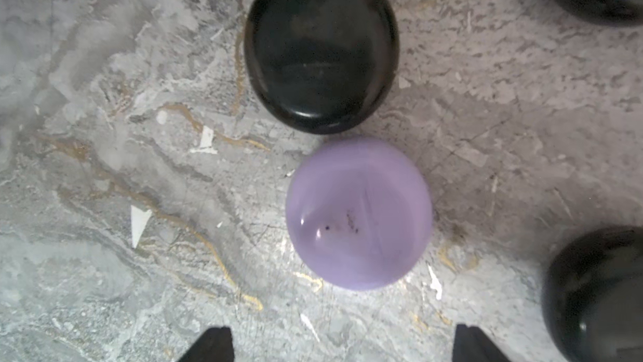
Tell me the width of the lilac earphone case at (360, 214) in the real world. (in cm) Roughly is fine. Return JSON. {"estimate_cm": 5}
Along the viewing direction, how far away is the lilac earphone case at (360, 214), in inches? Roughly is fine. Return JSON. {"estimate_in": 4}
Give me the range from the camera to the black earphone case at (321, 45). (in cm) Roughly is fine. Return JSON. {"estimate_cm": 10}
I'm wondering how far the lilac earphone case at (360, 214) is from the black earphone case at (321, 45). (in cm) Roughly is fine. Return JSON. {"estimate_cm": 5}
